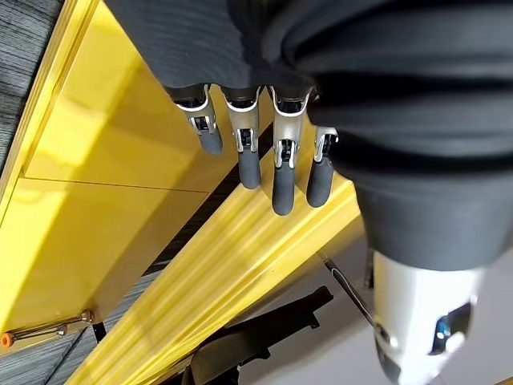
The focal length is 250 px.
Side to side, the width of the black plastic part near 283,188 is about 1 cm.
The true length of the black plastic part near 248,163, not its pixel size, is 2 cm.
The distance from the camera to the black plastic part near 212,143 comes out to 14 cm.
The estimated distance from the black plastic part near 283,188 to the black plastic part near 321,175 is 2 cm.
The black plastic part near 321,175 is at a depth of 12 cm.
